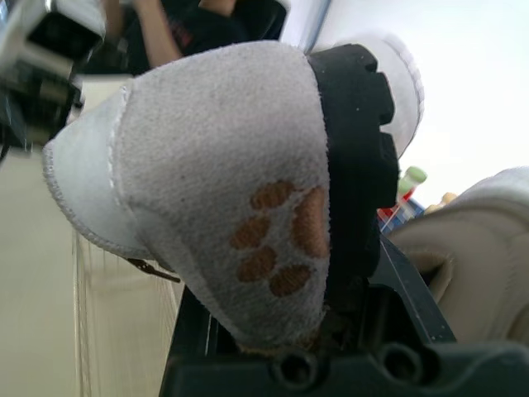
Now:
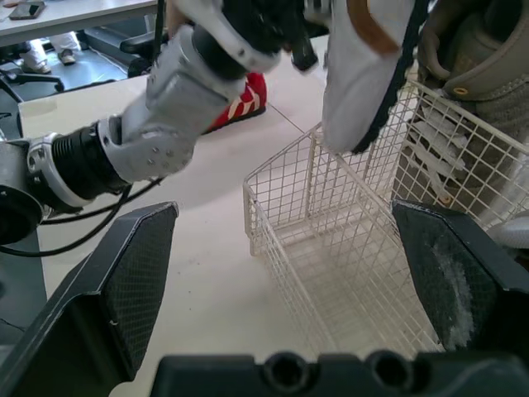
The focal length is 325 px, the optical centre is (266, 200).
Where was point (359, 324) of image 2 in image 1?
hidden
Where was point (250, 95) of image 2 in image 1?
hidden
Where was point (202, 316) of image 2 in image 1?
[3, 353]
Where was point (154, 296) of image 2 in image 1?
on the gripper
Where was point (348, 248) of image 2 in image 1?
hidden
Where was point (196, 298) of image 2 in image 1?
[4, 333]
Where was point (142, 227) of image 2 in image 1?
on the gripper
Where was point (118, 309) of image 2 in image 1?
on the gripper
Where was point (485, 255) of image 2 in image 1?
on the gripper
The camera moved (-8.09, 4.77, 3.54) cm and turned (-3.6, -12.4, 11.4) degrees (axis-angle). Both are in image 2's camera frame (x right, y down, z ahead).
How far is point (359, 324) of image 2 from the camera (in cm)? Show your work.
Same point in image 1: hidden, so can't triangulate
Depth by eye ~ 30.5 cm
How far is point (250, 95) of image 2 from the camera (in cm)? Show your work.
Same point in image 1: hidden, so can't triangulate
Depth by eye ~ 52.4 cm
